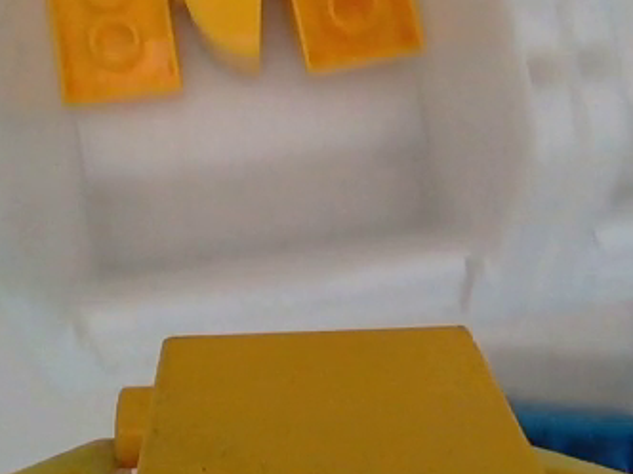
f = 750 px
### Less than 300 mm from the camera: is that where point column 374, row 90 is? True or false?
True.

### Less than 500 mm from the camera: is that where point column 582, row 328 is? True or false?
True.

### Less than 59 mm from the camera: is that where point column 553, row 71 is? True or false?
False.

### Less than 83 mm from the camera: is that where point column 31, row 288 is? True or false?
False.

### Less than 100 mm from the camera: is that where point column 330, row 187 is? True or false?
False.

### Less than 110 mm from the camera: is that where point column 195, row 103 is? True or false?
False.

